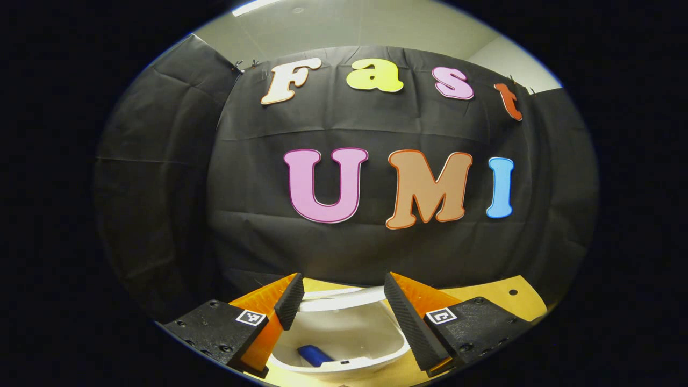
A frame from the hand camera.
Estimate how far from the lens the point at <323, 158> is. 57.6 cm.
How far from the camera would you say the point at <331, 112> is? 55.8 cm.
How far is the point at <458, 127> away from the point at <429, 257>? 57.7 cm.
